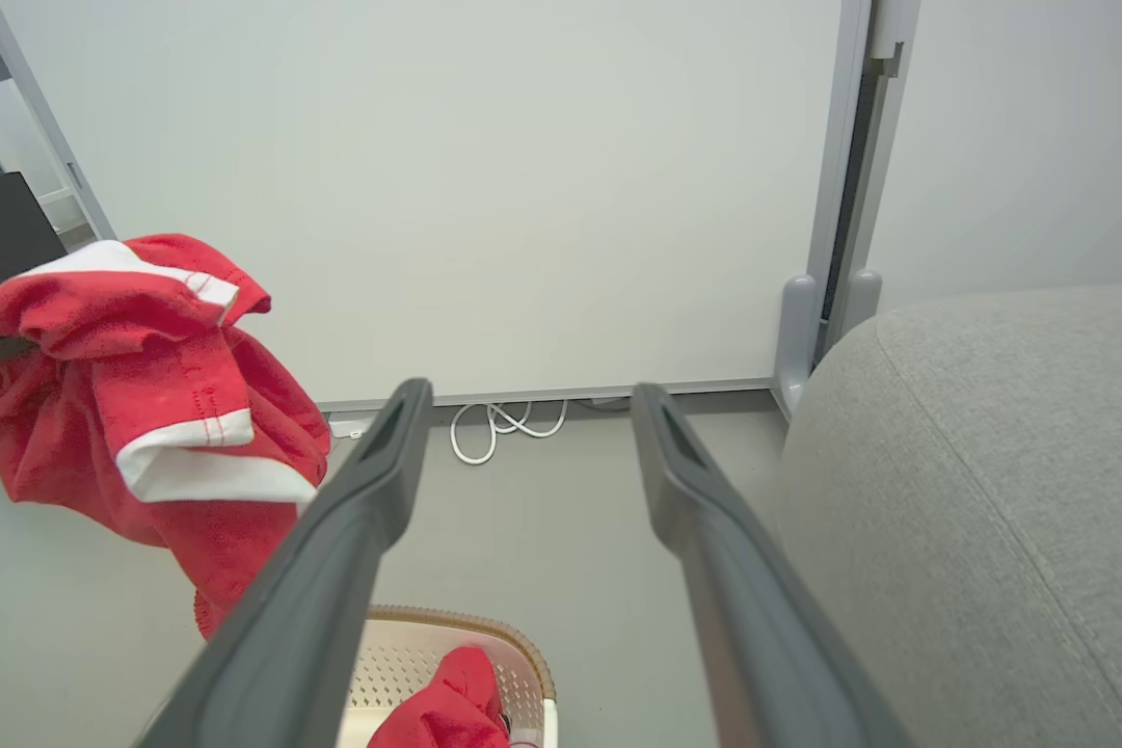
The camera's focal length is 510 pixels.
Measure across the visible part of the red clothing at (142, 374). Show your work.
Physical size: about 12.3 cm
Opposite edges: (52, 503), (226, 258)
Apparent size = sqrt((226 - 52)^2 + (503 - 258)^2) = 301 px
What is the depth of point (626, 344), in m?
0.748
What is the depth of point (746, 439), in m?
0.770
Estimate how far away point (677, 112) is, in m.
0.571
